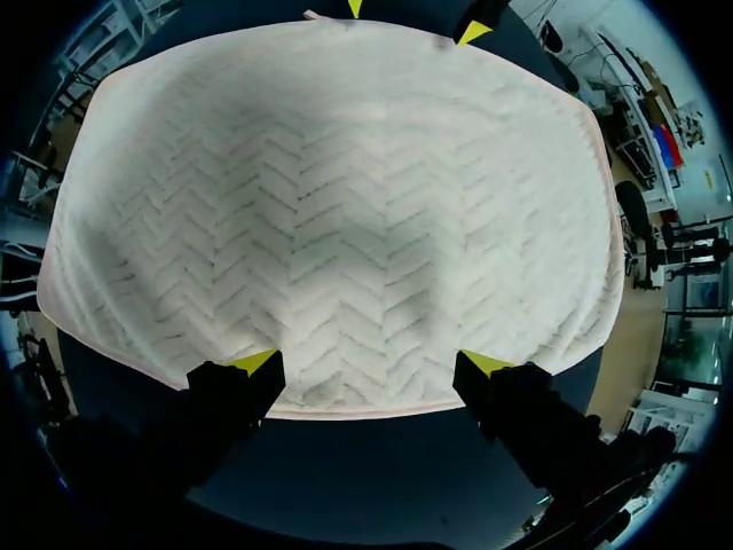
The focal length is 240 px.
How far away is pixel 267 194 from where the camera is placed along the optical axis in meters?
0.136

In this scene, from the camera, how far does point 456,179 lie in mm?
151

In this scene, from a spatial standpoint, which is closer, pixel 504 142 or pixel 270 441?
pixel 270 441

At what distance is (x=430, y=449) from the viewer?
0.461ft

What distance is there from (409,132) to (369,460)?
23.3 cm

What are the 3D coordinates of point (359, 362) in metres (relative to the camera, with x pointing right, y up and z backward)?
(-0.008, -0.052, -0.133)

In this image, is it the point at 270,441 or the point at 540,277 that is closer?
the point at 270,441

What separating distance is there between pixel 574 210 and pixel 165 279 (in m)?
0.342

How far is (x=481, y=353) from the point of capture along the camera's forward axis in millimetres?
142

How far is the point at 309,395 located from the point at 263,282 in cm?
7.3

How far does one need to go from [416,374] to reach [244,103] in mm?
235

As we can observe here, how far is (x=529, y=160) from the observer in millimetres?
161

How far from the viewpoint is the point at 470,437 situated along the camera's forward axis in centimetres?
14.5

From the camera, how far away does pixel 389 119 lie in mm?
143

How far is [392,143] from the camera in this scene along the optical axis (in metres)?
0.144

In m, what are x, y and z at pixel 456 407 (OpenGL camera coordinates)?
(0.057, -0.091, -0.138)

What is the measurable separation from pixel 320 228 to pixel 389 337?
2.97 inches

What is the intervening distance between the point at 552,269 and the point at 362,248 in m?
0.151

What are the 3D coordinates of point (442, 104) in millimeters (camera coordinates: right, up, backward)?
(54, 129, -148)

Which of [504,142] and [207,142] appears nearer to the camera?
[207,142]

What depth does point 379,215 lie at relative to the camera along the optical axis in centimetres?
14.3
